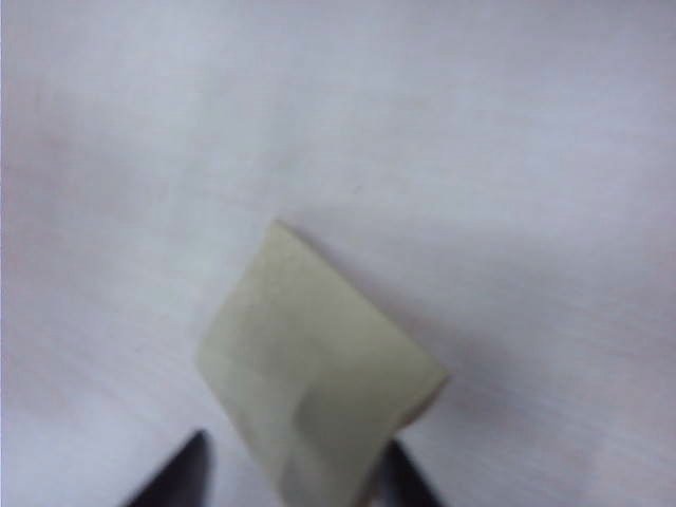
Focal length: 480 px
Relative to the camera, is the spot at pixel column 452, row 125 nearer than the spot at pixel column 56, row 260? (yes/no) Yes.
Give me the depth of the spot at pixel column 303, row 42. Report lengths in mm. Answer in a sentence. The camera is separated from the spot at pixel column 303, row 42 by 144 mm.
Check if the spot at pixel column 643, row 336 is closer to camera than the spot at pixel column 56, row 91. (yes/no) Yes.
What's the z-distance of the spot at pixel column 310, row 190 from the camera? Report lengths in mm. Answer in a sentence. The z-distance from the camera to the spot at pixel column 310, row 190 is 145 mm.
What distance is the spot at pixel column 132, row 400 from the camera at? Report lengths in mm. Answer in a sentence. The photo places the spot at pixel column 132, row 400 at a depth of 167 mm.
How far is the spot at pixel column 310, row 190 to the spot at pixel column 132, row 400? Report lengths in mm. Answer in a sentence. distance from the spot at pixel column 310, row 190 to the spot at pixel column 132, row 400 is roughly 97 mm
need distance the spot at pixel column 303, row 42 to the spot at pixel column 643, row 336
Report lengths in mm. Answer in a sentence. Measured point to point, the spot at pixel column 303, row 42 and the spot at pixel column 643, row 336 are 122 mm apart.
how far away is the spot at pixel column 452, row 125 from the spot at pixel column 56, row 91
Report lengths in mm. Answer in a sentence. The estimated distance from the spot at pixel column 452, row 125 to the spot at pixel column 56, row 91 is 143 mm.
